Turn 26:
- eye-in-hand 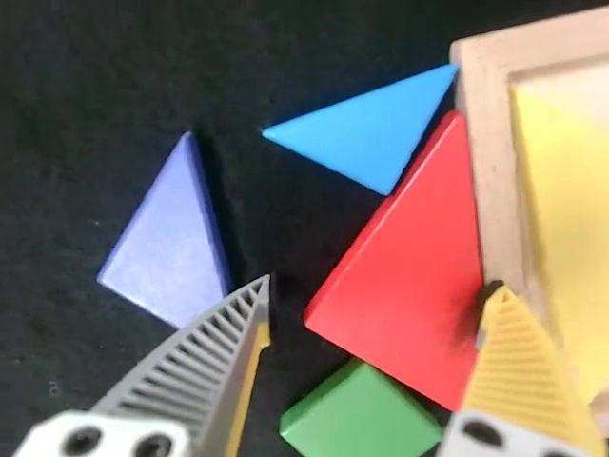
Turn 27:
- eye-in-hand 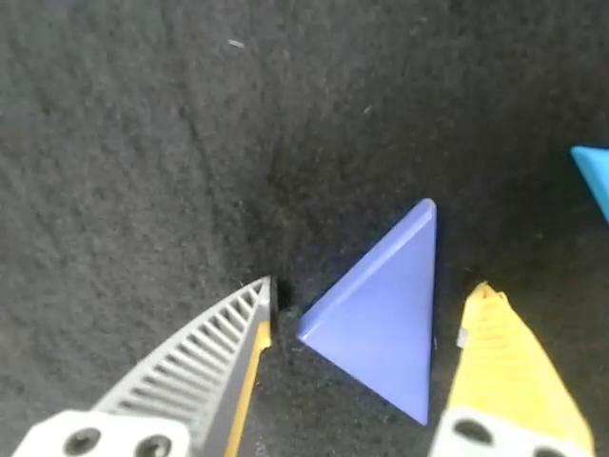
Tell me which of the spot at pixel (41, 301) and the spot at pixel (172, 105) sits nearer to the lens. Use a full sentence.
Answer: Weighing the spot at pixel (41, 301) against the spot at pixel (172, 105) for camera distance, the nearer is the spot at pixel (172, 105).
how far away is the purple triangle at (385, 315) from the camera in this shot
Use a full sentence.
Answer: Measured from the camera, the purple triangle at (385, 315) is 10.3 centimetres away.
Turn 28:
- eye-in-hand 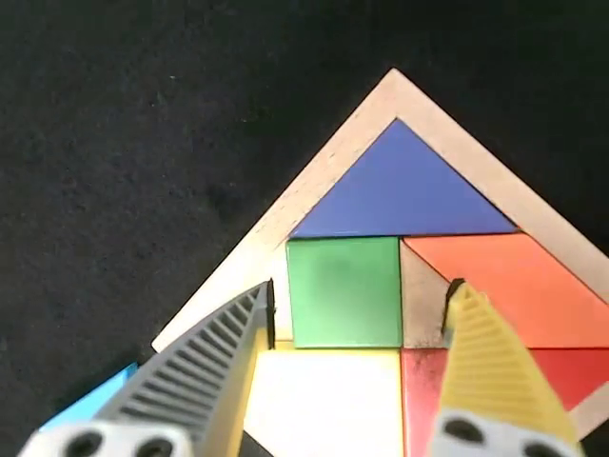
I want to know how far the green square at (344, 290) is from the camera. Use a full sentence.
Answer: Along the camera's viewing axis, the green square at (344, 290) is 14.4 centimetres out.
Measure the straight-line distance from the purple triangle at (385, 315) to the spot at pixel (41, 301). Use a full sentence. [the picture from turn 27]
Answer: In the real scene, the purple triangle at (385, 315) and the spot at pixel (41, 301) are separated by 8.5 centimetres, point to point.
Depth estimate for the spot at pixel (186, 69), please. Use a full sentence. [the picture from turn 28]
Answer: In camera coordinates, the spot at pixel (186, 69) has a depth of 14.2 centimetres.
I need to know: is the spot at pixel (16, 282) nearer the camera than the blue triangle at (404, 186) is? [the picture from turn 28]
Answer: no
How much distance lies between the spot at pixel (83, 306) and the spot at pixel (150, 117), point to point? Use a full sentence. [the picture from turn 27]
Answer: The spot at pixel (83, 306) and the spot at pixel (150, 117) are 5.2 centimetres apart.
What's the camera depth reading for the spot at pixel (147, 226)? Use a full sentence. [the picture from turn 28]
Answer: In camera coordinates, the spot at pixel (147, 226) has a depth of 15.2 centimetres.
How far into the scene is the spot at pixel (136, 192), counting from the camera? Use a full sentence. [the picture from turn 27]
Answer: The camera sees the spot at pixel (136, 192) at a depth of 9.5 centimetres.
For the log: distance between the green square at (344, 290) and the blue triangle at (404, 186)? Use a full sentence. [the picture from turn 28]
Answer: A straight line from the green square at (344, 290) to the blue triangle at (404, 186) would be 3.9 centimetres long.
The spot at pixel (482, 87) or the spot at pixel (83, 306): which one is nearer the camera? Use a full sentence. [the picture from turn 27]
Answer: Of the spot at pixel (482, 87) and the spot at pixel (83, 306), the shallower in depth is the spot at pixel (482, 87).
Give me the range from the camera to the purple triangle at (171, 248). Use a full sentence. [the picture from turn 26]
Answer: Looking through the camera, the purple triangle at (171, 248) is about 11.1 centimetres away.
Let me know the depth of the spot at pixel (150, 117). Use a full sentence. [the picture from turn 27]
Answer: The scene depth at the spot at pixel (150, 117) is 8.8 centimetres.
